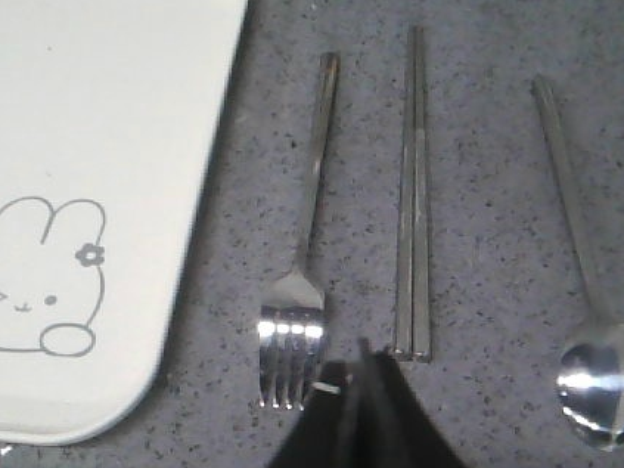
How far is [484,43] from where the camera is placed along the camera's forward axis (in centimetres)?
37.3

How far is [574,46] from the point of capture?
37.1 cm

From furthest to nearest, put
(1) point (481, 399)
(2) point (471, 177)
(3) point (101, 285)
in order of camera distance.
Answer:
(2) point (471, 177) > (3) point (101, 285) > (1) point (481, 399)

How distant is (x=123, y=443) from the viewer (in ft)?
0.869

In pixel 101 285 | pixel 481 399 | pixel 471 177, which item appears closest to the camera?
pixel 481 399

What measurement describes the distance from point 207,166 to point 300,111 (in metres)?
0.057

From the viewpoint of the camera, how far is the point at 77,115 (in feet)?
1.142

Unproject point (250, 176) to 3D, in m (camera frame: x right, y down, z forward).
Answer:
(-0.028, -0.026, 0.328)

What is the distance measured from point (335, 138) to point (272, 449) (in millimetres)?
146

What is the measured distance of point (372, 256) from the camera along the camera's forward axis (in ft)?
0.999

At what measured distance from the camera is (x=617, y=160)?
33.0cm

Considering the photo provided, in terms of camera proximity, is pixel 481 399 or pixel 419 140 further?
pixel 419 140

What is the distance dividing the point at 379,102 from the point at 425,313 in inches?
4.54

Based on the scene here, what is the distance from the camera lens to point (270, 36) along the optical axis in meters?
0.377

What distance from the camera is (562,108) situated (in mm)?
348

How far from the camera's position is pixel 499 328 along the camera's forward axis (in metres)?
0.286

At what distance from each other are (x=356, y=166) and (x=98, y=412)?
149mm

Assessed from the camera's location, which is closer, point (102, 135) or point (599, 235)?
point (599, 235)

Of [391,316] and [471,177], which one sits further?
[471,177]

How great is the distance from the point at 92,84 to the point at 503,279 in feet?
0.708

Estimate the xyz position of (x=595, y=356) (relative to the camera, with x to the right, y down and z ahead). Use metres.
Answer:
(0.109, 0.047, 0.278)

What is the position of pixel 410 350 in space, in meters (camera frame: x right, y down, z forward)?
(0.038, 0.045, 0.281)

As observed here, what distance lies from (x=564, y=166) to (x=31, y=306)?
234 millimetres
